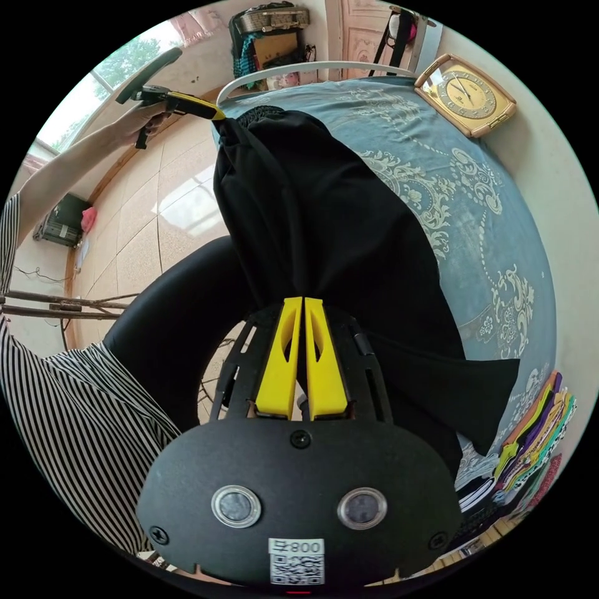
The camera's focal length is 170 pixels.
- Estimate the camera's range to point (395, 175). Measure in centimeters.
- It's 26.6 centimeters away.
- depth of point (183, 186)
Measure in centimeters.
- 92.9 centimeters.
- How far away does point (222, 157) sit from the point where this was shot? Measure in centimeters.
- The depth is 26.6 centimeters.
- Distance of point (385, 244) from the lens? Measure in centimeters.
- Close to 23.3 centimeters.
